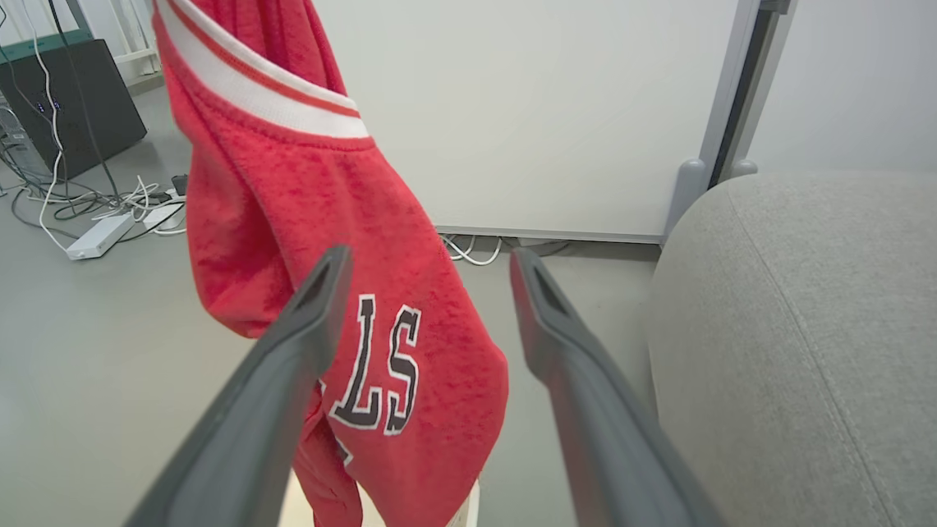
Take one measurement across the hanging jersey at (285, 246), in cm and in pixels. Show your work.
Physical size: about 8.3 cm
Opposite edges: (197, 290), (408, 187)
Size in pixels = sqrt((408 - 197)^2 + (290 - 187)^2) = 235 px
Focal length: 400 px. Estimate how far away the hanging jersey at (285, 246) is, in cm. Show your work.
Depth = focal length * physical size / size in pixels = 400 * 8.3 / 235 = 14.1 cm
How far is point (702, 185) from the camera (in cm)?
70.5
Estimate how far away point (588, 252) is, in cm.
88.3
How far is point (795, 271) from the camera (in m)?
0.297
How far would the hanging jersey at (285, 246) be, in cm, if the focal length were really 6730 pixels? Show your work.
Depth = focal length * physical size / size in pixels = 6730 * 8.3 / 235 = 237.7 cm
